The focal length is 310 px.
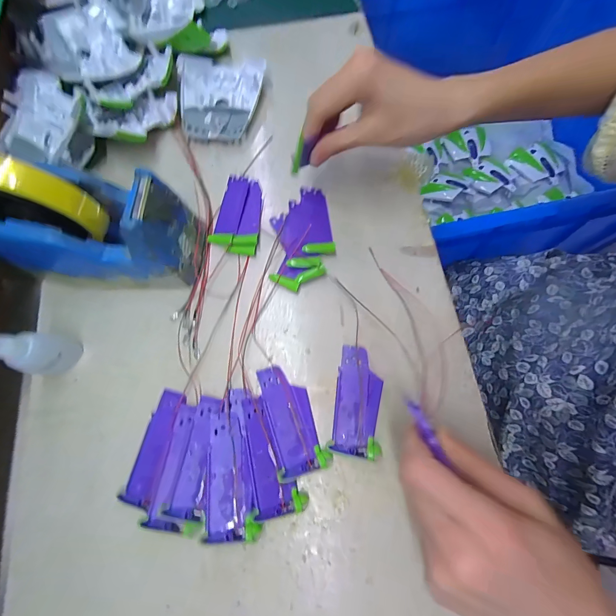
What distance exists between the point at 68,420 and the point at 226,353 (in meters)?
0.14

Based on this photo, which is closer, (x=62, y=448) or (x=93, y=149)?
(x=62, y=448)

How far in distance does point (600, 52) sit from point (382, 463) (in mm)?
378

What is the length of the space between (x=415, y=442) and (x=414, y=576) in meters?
0.13

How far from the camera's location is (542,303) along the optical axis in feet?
1.15

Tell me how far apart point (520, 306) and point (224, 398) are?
35.3cm

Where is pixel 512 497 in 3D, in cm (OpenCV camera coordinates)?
(11.3, 10.5, 17.1)

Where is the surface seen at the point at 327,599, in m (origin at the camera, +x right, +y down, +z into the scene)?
(0.015, 0.214, 0.228)

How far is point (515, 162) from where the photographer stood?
63.3 centimetres

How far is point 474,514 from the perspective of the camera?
0.15 meters

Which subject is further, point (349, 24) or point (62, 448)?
point (349, 24)

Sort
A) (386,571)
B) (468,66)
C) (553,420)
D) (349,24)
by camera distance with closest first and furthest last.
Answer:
1. (386,571)
2. (553,420)
3. (349,24)
4. (468,66)

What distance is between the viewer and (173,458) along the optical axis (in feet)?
0.81

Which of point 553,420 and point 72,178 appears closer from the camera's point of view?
point 72,178

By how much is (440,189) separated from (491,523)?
0.62 m

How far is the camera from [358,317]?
28.8cm

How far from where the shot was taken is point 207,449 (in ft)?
0.81

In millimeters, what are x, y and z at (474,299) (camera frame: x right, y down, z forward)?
(205, -10, 382)

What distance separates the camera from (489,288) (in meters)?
0.37

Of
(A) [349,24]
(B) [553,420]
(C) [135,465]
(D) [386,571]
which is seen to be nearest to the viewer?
(D) [386,571]

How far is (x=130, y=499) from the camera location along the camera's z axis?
0.24 metres

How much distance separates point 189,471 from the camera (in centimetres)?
24.3

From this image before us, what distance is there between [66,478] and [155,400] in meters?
0.09
